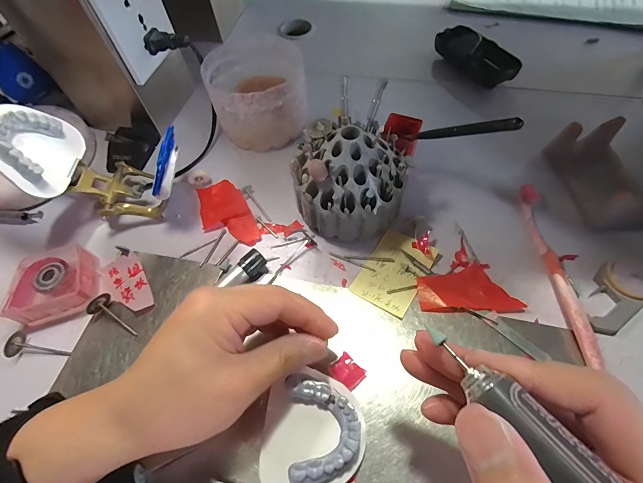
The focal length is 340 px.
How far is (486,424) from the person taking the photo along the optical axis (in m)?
0.115

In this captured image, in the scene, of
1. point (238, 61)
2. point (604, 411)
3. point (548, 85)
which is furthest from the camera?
point (548, 85)

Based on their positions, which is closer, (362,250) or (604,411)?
(604,411)

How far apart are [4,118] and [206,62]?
0.181 m

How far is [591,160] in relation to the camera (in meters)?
0.336

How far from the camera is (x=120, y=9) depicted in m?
0.309

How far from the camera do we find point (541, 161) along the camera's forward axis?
1.144 ft

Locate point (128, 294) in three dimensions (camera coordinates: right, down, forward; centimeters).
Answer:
(-17.0, 4.7, 29.7)

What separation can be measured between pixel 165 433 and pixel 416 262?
0.739ft

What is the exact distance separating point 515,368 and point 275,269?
21.5 centimetres

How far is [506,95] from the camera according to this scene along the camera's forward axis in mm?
409

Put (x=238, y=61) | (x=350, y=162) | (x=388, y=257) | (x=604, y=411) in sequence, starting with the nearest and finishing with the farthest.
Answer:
(x=604, y=411) → (x=350, y=162) → (x=388, y=257) → (x=238, y=61)

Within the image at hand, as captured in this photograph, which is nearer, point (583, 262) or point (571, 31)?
point (583, 262)

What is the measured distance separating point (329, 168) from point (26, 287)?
26.6 cm

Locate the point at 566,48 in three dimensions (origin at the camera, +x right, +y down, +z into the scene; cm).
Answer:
(33.8, -26.6, 46.6)

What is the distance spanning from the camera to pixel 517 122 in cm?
21.8

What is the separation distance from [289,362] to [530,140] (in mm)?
348

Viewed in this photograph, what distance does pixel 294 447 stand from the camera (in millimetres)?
224

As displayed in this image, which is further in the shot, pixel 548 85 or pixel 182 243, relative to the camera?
pixel 548 85

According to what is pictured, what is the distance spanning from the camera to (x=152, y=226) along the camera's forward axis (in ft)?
1.134

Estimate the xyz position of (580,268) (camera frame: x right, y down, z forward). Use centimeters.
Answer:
(22.5, 2.3, 29.3)

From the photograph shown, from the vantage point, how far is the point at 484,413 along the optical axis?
116 millimetres

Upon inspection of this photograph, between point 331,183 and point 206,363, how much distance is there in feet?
0.546
